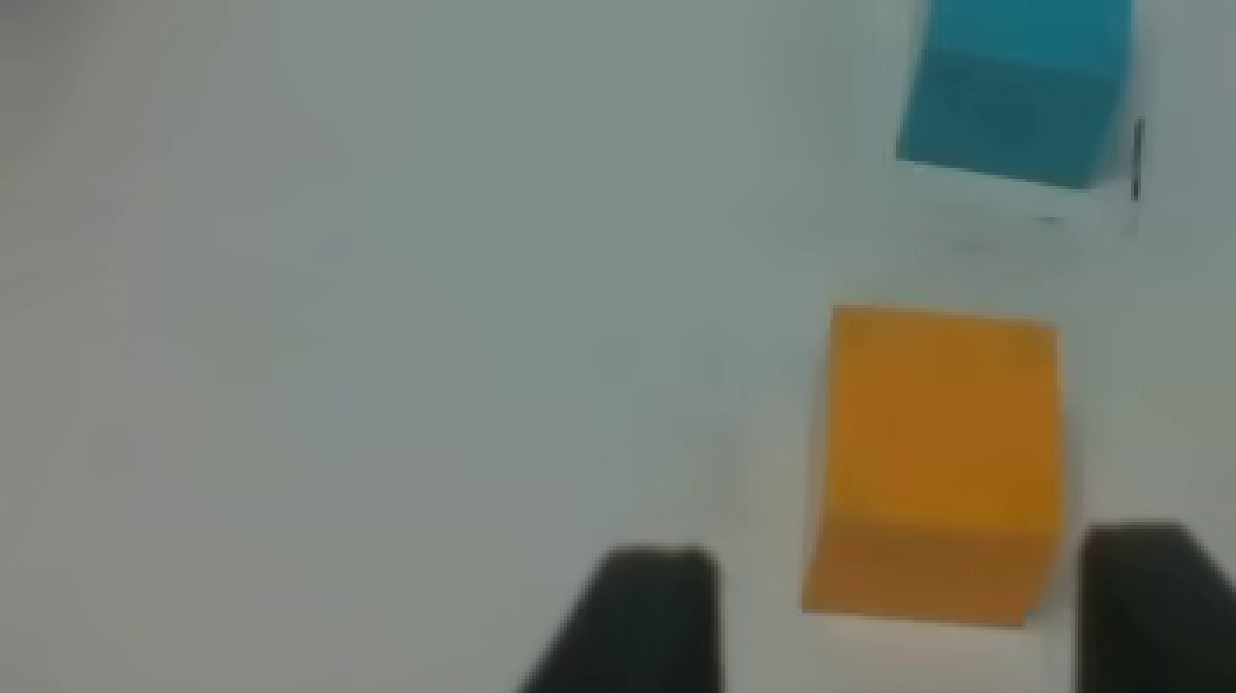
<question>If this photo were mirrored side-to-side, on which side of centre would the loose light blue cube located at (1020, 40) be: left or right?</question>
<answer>Left.</answer>
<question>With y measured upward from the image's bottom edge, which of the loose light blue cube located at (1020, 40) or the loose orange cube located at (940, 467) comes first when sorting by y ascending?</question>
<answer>The loose orange cube.</answer>
